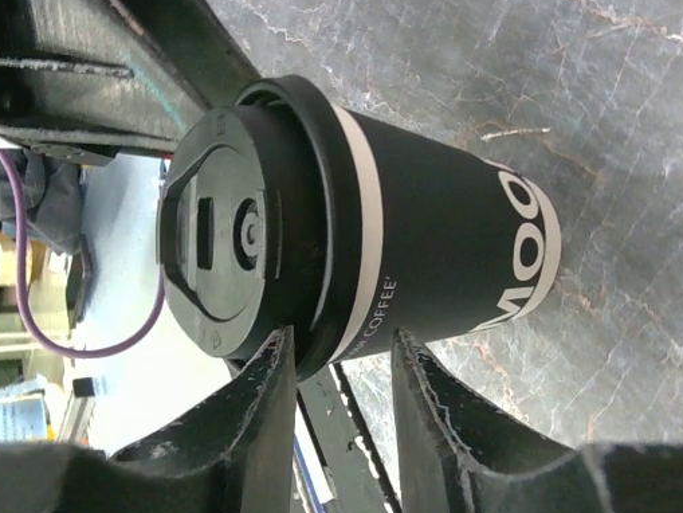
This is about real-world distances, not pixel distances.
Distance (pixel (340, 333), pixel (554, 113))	0.128 meters
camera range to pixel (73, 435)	0.819 meters
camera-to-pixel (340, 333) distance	0.148 meters
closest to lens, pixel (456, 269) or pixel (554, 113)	pixel (456, 269)
